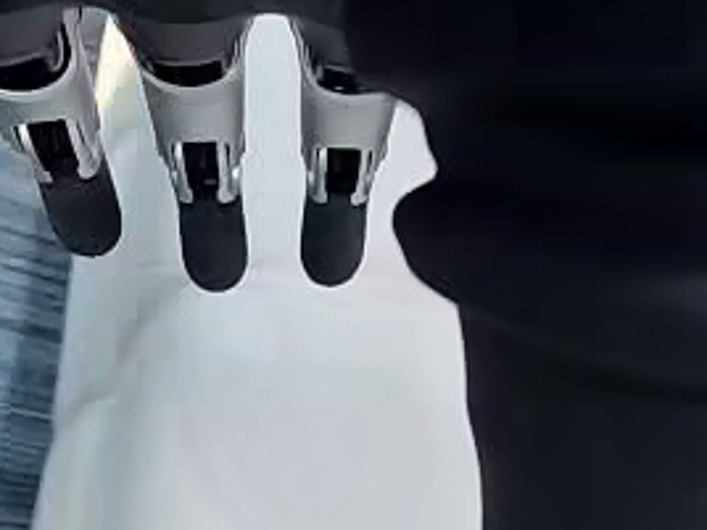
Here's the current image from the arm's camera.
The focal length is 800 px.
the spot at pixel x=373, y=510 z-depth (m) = 0.285
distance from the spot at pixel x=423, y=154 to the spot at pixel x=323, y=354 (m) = 0.099
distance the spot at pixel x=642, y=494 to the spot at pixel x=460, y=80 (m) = 0.038
